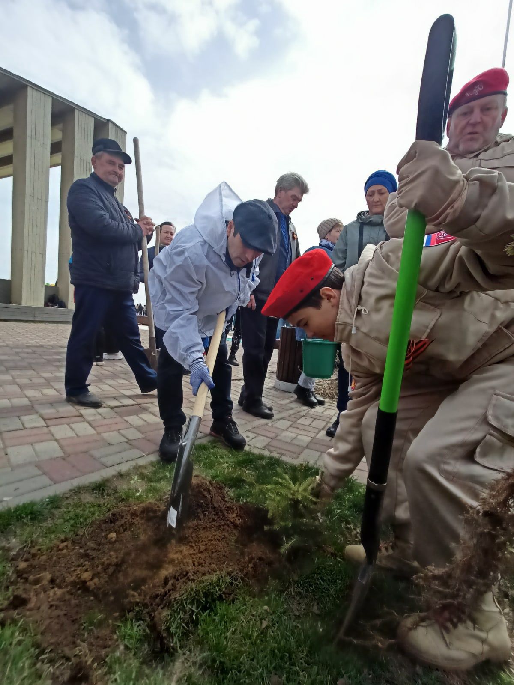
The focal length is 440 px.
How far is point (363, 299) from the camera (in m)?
1.523
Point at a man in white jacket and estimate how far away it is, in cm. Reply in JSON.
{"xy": [200, 299], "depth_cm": 238.2}
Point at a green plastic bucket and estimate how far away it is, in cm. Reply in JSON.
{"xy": [318, 358], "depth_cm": 288.7}
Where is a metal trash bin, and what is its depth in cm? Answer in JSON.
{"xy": [288, 360], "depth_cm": 424.6}
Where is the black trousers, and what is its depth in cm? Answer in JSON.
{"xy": [88, 333], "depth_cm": 303.6}
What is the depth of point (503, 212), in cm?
115.2
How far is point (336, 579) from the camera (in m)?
1.540
